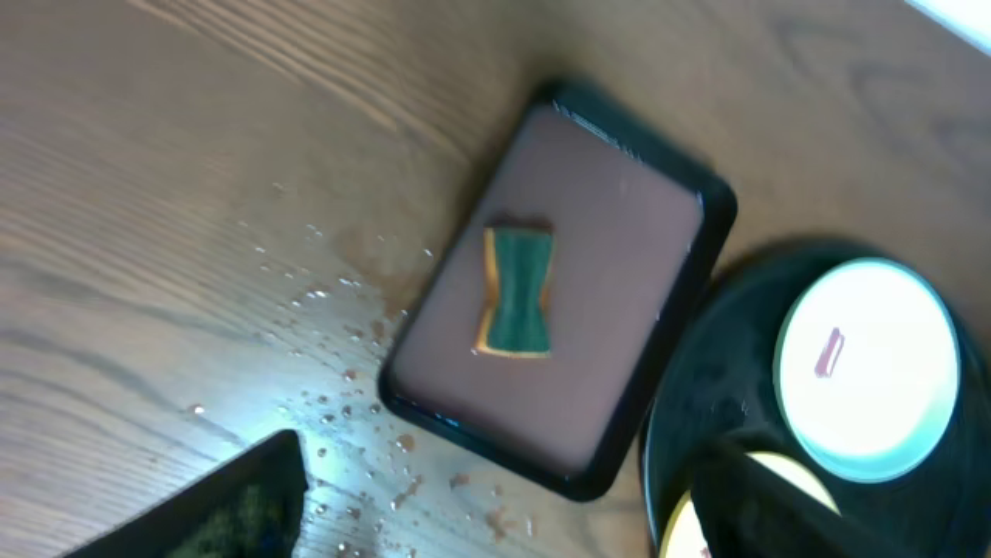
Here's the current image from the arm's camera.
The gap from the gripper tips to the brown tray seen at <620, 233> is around 34 cm.
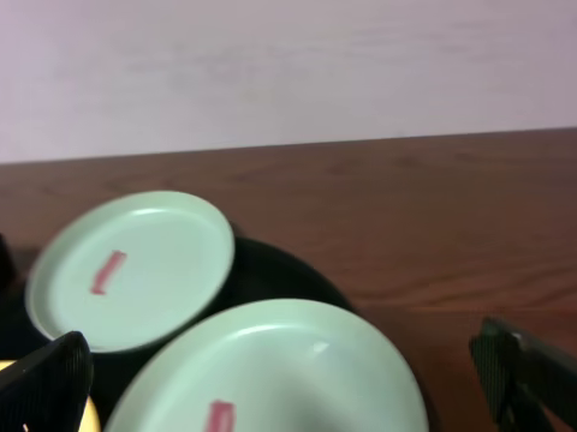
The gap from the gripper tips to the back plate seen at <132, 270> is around 30 cm.
